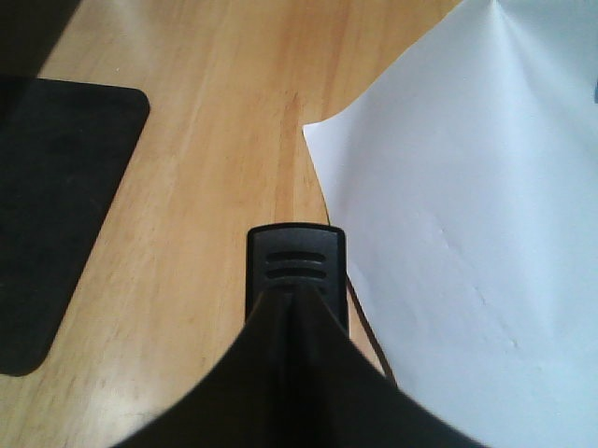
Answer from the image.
The depth of the surface at <125, 319> is 23 centimetres.
The depth of the surface at <52, 220> is 25 centimetres.
The depth of the surface at <391, 118> is 22 centimetres.
The depth of the surface at <54, 235> is 24 centimetres.
The depth of the surface at <82, 408> is 21 centimetres.
The depth of the surface at <173, 288> is 24 centimetres.
The straight-line distance between the surface at <173, 288> and the surface at <54, 235> is 7 centimetres.
